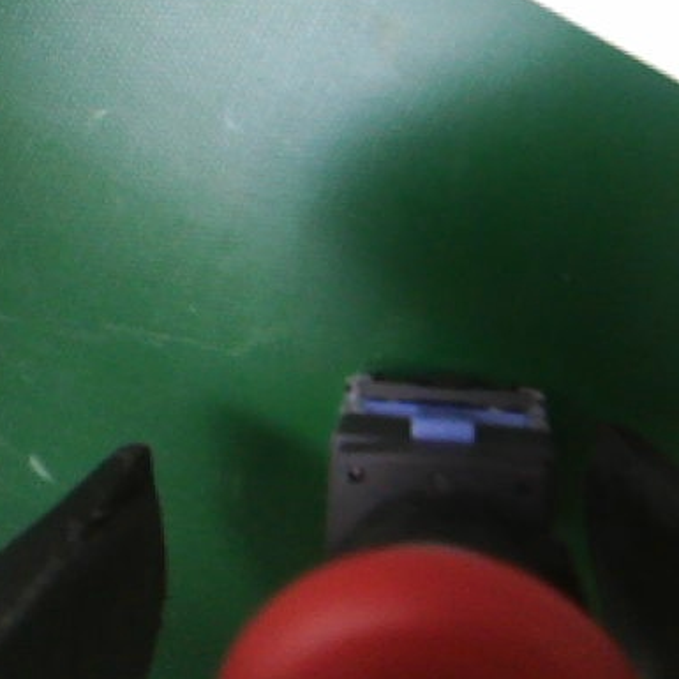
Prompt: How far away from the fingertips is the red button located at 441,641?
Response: It's 0.041 m.

